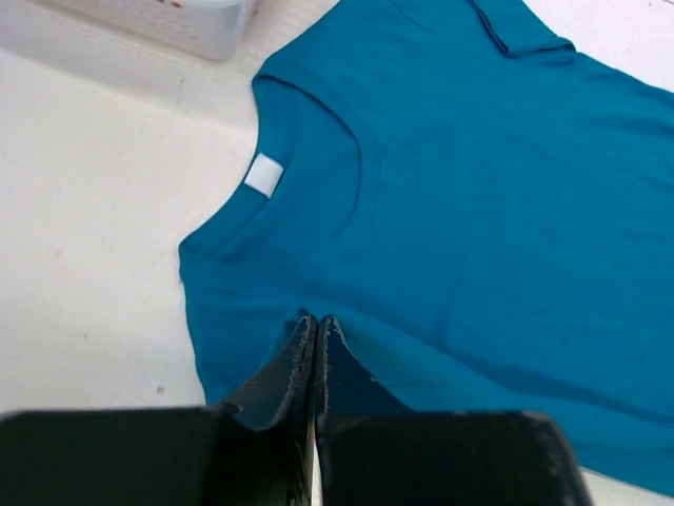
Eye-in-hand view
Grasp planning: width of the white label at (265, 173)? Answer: 2.3 centimeters
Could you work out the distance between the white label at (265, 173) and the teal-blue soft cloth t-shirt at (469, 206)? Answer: 16.3 centimeters
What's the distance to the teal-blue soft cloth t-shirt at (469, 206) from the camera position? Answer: 33.0 centimeters
